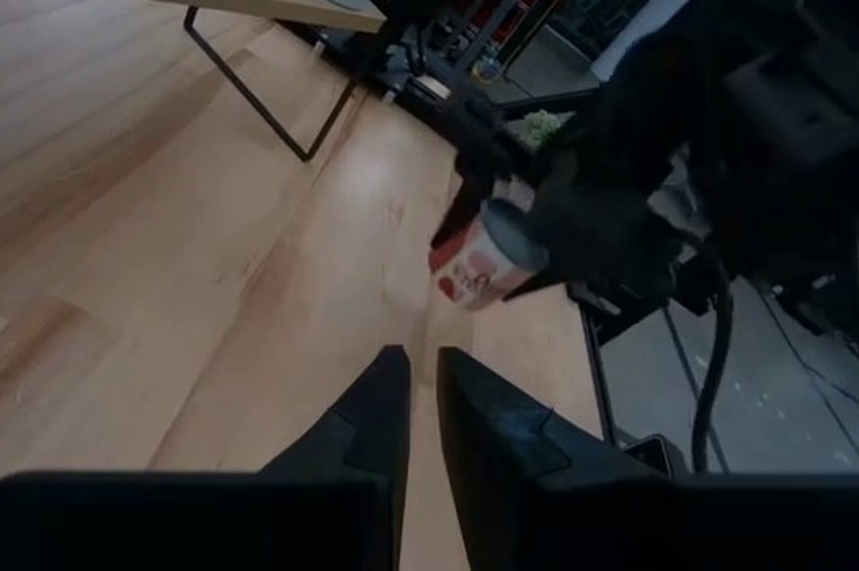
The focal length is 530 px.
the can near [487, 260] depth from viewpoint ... 34.1 cm
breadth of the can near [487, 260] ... 5.1 cm
